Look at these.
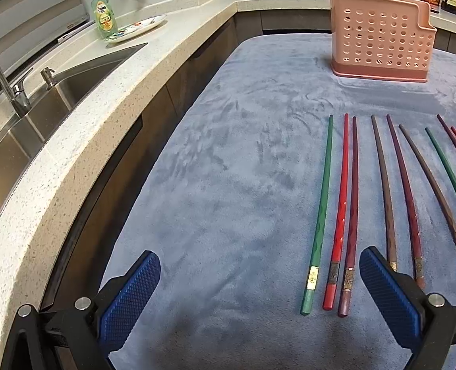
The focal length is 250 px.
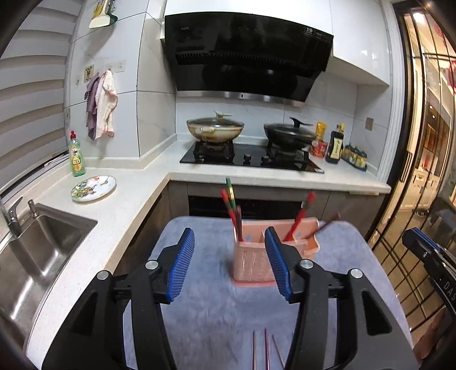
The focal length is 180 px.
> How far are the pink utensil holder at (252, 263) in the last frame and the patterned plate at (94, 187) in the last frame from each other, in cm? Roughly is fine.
About 63 centimetres.
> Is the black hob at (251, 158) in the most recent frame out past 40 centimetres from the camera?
Yes.
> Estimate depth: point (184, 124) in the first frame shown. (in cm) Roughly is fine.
About 35 centimetres.
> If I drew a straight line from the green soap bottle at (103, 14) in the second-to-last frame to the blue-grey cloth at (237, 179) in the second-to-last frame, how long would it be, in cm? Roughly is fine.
About 89 centimetres.
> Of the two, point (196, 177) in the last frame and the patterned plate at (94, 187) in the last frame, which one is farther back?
Point (196, 177) in the last frame.
